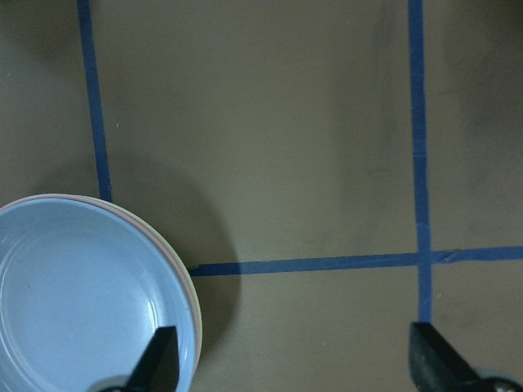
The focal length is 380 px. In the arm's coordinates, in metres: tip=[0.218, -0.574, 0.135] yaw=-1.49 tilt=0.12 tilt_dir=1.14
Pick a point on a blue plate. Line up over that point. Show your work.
Blue plate: pixel (90, 287)
Spot straight below the gripper: (297, 260)
Error right in the picture ~ -0.168 m
Error up in the picture ~ -0.020 m
Picture right, in the arm's axes = (cos(yaw), sin(yaw)) = (cos(-1.49), sin(-1.49)) = (0.081, -0.997)
Picture up, in the arm's axes = (-sin(yaw), cos(yaw)) = (0.997, 0.081)
Move = error right * picture right + error up * picture up = -0.168 * (0.081, -0.997) + (-0.020) * (0.997, 0.081) = (-0.034, 0.166) m
Goal = tip + move = (0.218, -0.574) + (-0.034, 0.166) = (0.184, -0.408) m
Length of the move = sqrt((-0.034)**2 + 0.166**2) = 0.169 m
Lined up before moving (within 0.02 m)? 0.169 >= 0.02, so no
